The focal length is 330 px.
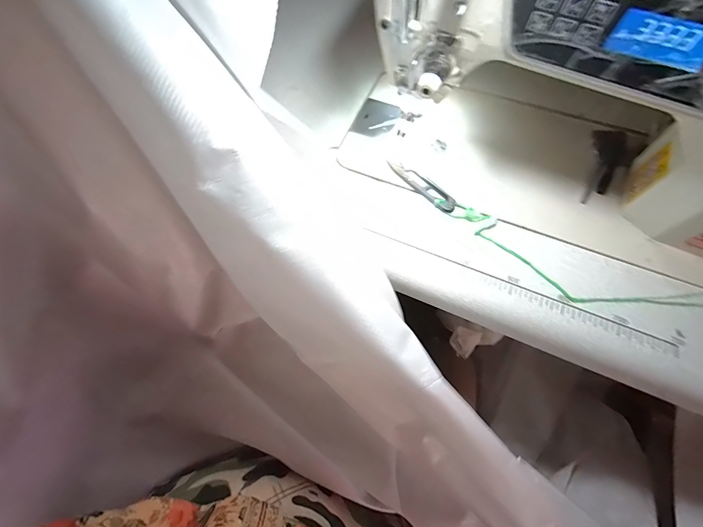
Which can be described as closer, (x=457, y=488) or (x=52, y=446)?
(x=457, y=488)

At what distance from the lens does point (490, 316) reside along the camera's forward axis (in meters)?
0.331

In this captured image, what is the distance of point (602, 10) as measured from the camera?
20.4cm

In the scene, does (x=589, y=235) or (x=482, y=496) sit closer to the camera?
(x=482, y=496)

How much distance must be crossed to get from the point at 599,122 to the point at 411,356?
386 mm

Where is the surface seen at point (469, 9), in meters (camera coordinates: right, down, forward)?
(0.086, -0.185, 0.240)

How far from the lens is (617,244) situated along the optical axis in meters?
0.341

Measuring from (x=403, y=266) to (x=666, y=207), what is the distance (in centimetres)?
25.1

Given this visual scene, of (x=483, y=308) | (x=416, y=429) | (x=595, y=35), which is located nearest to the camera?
(x=595, y=35)

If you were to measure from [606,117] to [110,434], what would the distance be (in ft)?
3.217

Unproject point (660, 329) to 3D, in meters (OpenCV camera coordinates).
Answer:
(0.287, 0.061, 0.306)

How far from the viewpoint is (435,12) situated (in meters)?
0.252

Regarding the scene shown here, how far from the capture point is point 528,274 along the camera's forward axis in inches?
13.14

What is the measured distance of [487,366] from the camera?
2.147 ft

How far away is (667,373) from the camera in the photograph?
0.296 meters

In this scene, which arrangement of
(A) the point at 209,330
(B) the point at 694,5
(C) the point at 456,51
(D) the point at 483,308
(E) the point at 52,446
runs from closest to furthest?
(B) the point at 694,5
(C) the point at 456,51
(D) the point at 483,308
(A) the point at 209,330
(E) the point at 52,446

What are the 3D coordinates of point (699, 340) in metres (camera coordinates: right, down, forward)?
(0.319, 0.071, 0.302)

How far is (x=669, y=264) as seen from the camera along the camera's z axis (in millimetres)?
330

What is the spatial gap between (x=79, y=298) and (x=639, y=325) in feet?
1.878

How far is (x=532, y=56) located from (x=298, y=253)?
0.226 m

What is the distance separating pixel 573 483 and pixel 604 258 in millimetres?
372

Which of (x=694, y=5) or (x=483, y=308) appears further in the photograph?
(x=483, y=308)

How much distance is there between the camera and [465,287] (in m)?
0.339
